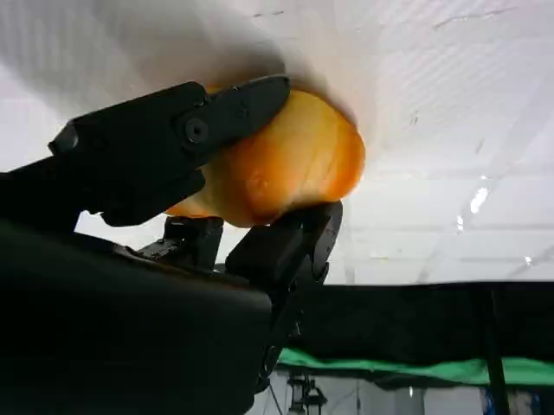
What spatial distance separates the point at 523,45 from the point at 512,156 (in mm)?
75

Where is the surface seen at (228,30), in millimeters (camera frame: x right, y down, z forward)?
(-17, -64, 120)

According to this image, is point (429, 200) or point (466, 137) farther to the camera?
point (429, 200)

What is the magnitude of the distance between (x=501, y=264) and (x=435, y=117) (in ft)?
0.88

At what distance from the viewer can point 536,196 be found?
8.22 inches

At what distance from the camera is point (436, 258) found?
0.34 meters

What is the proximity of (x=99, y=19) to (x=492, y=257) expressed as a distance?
35.6cm

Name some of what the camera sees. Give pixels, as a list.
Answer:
- bread (289, 164)

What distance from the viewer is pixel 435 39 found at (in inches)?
4.55

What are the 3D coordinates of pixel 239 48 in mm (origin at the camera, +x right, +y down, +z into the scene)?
(-14, -61, 127)

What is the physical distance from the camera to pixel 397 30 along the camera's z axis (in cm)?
11.4

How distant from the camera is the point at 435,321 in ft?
2.00

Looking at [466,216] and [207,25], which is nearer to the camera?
[207,25]

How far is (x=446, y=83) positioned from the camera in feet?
0.43

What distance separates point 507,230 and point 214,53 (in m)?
0.25

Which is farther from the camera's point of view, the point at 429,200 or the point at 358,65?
the point at 429,200

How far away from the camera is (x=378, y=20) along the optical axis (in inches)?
4.36

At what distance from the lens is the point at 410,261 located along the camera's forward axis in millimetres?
354
